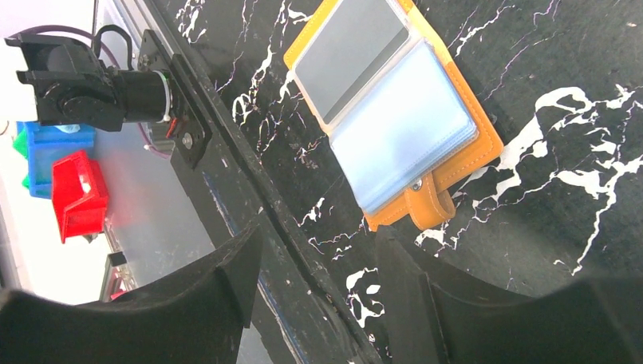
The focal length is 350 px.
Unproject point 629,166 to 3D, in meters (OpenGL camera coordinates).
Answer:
(0.134, 0.007, -0.148)

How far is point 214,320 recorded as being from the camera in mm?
82

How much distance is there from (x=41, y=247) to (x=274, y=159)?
2031 millimetres

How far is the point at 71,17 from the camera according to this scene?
1.995 feet

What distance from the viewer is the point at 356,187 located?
0.758 feet

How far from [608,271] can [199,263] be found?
0.181 metres

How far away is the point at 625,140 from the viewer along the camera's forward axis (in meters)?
0.148

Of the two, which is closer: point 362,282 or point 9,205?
point 362,282

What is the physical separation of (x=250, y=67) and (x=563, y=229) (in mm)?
276

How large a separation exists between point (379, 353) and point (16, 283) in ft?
7.931

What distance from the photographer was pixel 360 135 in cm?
22.8

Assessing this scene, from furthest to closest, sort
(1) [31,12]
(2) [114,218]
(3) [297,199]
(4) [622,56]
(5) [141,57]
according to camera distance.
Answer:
(2) [114,218] > (1) [31,12] > (5) [141,57] > (3) [297,199] > (4) [622,56]

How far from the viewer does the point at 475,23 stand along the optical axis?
183 mm

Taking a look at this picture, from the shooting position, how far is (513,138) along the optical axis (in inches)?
7.07

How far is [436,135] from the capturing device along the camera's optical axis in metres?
0.184

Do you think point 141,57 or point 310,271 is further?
point 141,57

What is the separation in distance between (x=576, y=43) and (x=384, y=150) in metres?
0.105

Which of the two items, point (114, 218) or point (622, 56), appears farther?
point (114, 218)

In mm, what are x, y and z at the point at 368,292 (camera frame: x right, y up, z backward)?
(37, -86, -267)

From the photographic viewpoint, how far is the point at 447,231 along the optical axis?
0.213 meters

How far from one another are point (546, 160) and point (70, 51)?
1.376 feet

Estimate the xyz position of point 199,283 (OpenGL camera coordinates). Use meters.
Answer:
(-0.029, -0.024, -0.082)

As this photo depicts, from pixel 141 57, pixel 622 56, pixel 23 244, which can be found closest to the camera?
pixel 622 56
